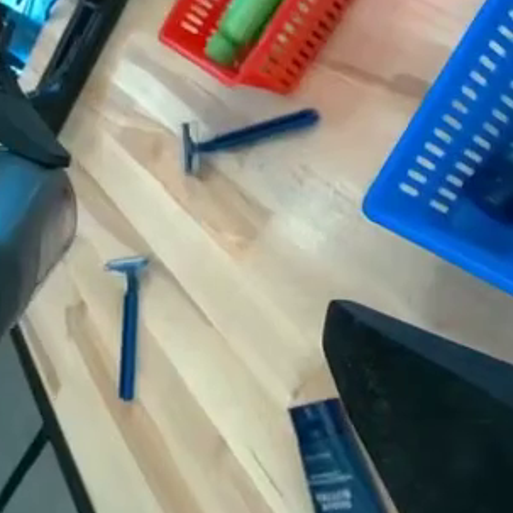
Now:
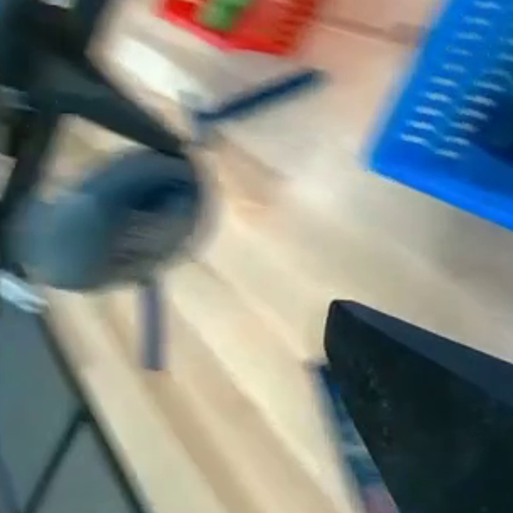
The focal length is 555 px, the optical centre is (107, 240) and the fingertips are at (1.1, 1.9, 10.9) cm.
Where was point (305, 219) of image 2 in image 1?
[289, 257]
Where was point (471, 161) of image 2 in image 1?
[465, 217]
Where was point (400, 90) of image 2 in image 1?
[398, 139]
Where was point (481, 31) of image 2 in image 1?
[479, 89]
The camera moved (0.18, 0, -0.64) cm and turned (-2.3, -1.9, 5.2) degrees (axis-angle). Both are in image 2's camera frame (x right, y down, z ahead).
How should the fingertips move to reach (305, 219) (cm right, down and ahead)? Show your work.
Match in image 1: (289, 257)
Lens distortion: small
With the camera's turn undone = (289, 257) rotated by (2.3, 1.9, -5.2) degrees = (309, 217)
Shift in x = 309 - 305 = 4 px, too small to triangulate
Estimated depth ≈ 34.9 cm
Right of the camera = (x - centre x) × depth / focal length = (305 - 107) × 34.9 / 555 = 12.5 cm
Down from the camera = (y - centre y) × depth / focal length = (219 - 240) × 34.9 / 555 = -1.3 cm
From the fingertips = (right, down, depth) - fingertips = (12.5, -1.3, 34.9) - (1.1, 1.9, 10.9) = (11.4, -3.2, 24.0) cm
Between the fingers? no
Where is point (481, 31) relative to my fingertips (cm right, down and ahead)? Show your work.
Match in image 1: (479, 89)
Lens distortion: small, but the point shifts too little to triangulate reliably
Estimated depth ≈ 23.8 cm
Right of the camera ≈ 16.3 cm
Down from the camera ≈ -9.1 cm
From the fingertips = (right, down, depth) - fingertips = (16.3, -9.1, 23.8) - (1.1, 1.9, 10.9) = (15.2, -11.0, 12.9) cm
Between the fingers? no
